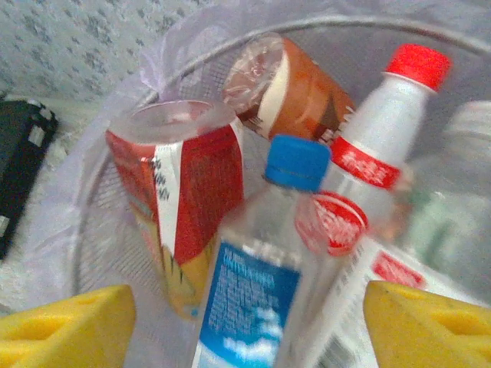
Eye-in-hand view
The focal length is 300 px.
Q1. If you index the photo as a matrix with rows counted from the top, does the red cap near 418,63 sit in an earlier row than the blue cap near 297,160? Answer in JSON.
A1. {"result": "yes"}

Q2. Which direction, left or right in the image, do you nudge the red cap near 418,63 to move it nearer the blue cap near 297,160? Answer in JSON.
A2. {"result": "left"}

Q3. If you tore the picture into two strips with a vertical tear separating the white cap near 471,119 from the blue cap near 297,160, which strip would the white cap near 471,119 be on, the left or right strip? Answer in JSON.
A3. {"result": "right"}

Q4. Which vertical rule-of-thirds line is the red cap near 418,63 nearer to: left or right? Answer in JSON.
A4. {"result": "right"}

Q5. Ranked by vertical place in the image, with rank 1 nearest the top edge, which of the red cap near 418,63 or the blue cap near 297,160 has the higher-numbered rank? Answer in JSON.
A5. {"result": "the blue cap"}

